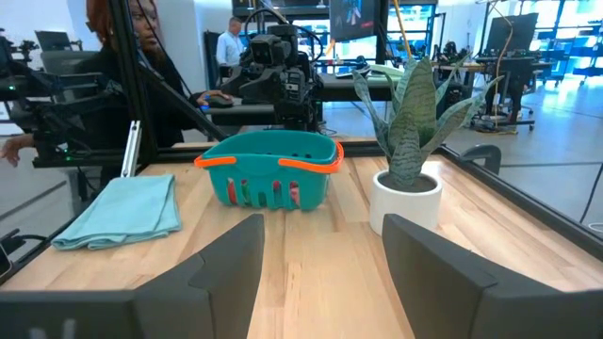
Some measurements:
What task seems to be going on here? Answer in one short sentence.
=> A robot gripper is open over a tabletop, perhaps about to handle one of the items on it.
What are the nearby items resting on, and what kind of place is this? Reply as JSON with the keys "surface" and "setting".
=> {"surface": "light wooden tabletop", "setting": "indoor robotics lab or workspace"}
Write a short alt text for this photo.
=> Gripper's view of a basket, cloth and potted plant
Robot, is the spot at (x=268, y=169) under 160 mm from your finger tips? (yes/no)
=> No
